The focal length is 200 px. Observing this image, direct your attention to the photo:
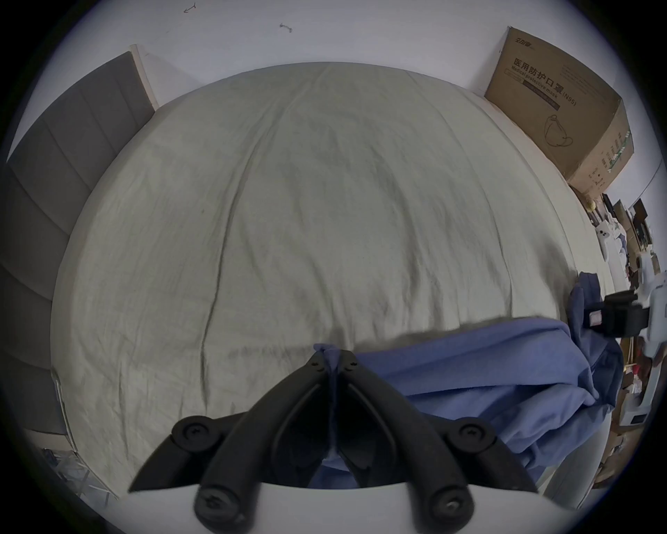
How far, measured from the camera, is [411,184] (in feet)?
0.580

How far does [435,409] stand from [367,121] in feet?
1.114

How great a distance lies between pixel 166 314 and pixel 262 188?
141mm

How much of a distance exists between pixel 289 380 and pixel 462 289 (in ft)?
0.460

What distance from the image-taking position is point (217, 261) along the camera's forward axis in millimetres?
138

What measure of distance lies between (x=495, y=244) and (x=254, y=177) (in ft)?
0.833

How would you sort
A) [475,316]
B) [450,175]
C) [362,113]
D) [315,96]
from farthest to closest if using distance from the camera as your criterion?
[315,96] > [362,113] > [450,175] > [475,316]

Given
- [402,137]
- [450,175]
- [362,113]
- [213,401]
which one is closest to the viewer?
[213,401]

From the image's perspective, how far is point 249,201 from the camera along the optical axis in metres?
0.162

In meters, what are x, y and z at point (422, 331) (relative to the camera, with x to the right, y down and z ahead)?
(0.062, 0.045, 0.124)

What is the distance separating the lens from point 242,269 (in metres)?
0.137

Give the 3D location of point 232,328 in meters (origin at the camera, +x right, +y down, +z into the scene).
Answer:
(-0.070, 0.041, 0.120)

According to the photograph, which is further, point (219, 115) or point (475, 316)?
point (219, 115)

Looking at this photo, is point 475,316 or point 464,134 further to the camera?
point 464,134

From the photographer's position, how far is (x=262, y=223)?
153 mm

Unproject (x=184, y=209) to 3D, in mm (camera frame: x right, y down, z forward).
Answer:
(-153, -59, 159)

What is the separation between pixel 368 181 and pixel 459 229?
0.098 meters

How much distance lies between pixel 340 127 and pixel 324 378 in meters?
0.272

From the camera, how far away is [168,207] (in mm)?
161

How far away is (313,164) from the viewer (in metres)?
0.182

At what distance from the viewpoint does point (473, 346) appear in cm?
12.5

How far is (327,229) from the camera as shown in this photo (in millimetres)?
152
